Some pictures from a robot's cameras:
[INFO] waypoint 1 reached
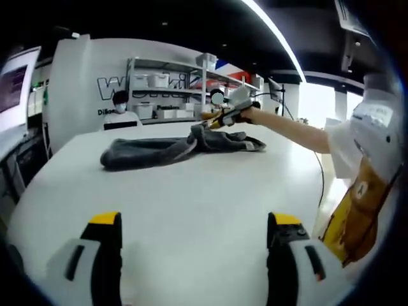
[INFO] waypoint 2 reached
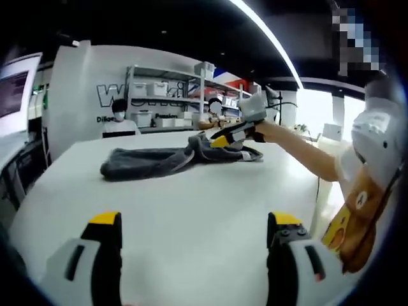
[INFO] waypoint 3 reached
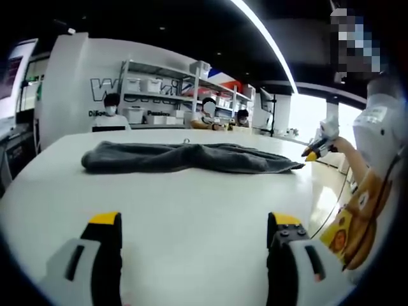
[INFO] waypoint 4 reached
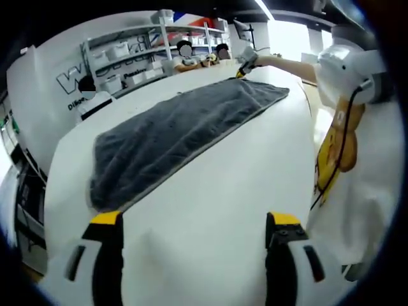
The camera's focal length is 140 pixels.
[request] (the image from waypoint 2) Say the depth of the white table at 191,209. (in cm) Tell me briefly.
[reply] 21 cm or so.
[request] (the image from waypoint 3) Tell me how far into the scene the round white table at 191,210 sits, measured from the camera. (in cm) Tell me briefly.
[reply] 18 cm.
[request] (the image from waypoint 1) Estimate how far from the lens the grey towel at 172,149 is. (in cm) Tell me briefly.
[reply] 36 cm from the camera.
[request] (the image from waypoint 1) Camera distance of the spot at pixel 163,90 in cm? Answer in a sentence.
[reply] I'd say 203 cm.
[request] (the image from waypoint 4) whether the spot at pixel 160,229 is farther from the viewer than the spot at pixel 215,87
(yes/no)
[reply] No
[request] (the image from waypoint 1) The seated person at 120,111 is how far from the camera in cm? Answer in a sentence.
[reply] The seated person at 120,111 sits about 141 cm away.
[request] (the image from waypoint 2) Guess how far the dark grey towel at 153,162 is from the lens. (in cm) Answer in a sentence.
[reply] That's 36 cm.
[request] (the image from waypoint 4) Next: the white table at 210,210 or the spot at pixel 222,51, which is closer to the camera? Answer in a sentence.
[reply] The white table at 210,210 is nearer.
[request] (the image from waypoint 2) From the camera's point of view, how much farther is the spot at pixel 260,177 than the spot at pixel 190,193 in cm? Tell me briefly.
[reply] Estimated 8 cm.
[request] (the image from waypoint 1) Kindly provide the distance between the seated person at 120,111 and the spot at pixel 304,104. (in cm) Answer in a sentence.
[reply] They're about 617 cm apart.
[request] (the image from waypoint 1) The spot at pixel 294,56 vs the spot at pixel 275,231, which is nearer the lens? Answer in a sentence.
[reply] The spot at pixel 275,231 is nearer.
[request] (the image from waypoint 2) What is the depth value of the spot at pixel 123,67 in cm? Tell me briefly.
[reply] About 195 cm.
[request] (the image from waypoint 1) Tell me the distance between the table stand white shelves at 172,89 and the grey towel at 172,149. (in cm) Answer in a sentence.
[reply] That's roughly 210 cm.
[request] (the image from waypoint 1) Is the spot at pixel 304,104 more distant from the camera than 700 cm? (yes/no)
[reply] No
